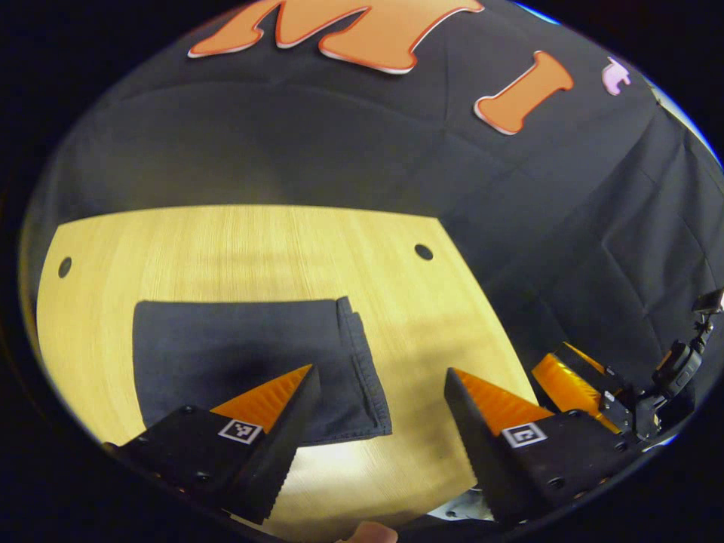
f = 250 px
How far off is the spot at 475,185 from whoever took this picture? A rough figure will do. 56 centimetres
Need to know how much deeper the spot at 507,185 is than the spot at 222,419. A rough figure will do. 50 centimetres
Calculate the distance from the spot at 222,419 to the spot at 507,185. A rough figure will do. 78 centimetres
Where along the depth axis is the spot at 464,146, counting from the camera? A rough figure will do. 44 centimetres
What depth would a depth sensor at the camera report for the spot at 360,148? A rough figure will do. 41 centimetres
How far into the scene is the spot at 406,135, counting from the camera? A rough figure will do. 40 centimetres
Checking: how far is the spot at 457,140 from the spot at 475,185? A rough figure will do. 18 centimetres
